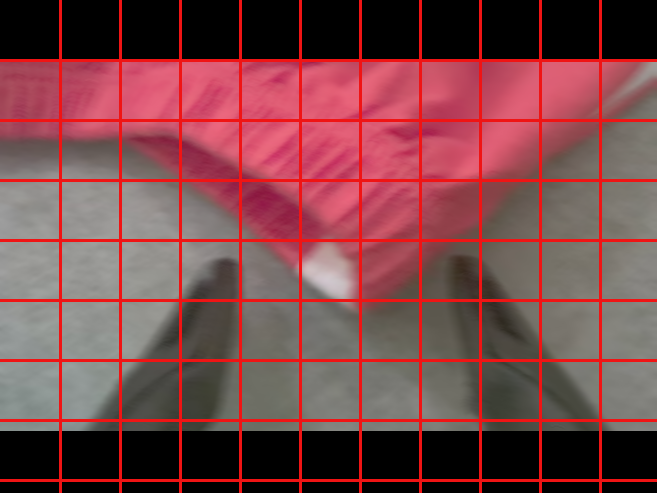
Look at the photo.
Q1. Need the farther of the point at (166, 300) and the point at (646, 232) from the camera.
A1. The point at (646, 232)

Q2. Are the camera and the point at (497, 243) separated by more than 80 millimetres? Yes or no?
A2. Yes

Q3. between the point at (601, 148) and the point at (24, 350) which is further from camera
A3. The point at (601, 148)

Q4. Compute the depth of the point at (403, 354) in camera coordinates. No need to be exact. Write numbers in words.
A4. One hundred nine millimetres

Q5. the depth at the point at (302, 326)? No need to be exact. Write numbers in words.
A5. One hundred nine millimetres

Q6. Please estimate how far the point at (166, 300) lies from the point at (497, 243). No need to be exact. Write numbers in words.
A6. Seventy-five millimetres

